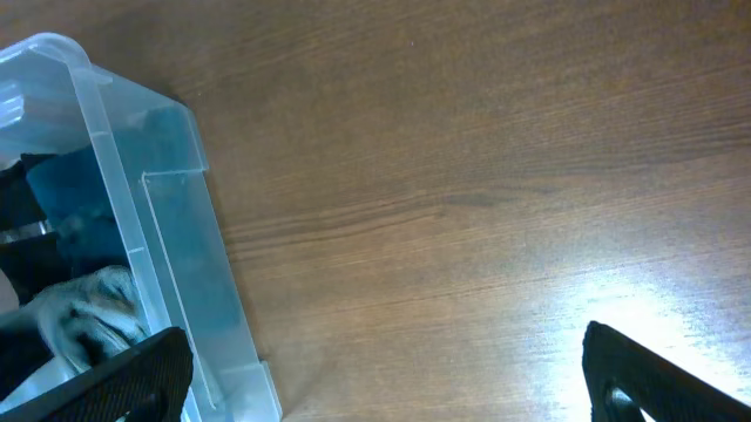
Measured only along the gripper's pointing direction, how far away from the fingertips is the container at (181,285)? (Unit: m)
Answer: Looks like 0.167 m.
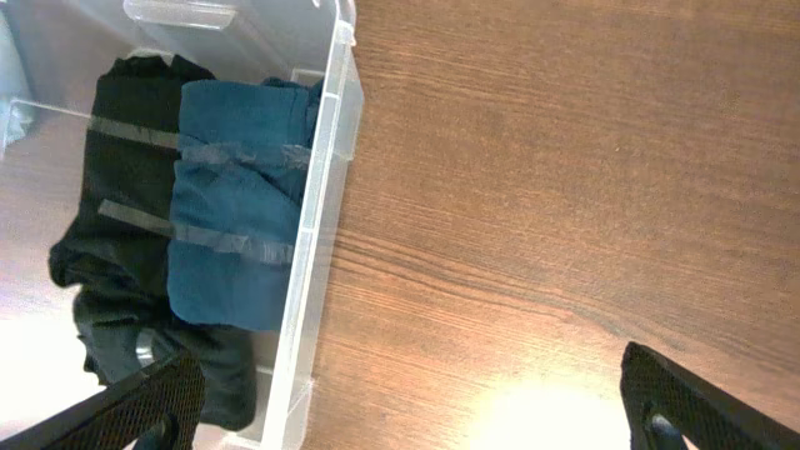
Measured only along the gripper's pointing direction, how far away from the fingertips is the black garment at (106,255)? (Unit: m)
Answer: Looks like 0.211 m.
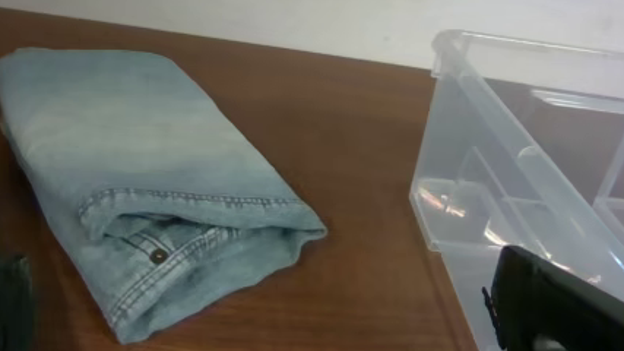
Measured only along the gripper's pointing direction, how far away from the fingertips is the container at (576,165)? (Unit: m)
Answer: Looks like 0.256 m.
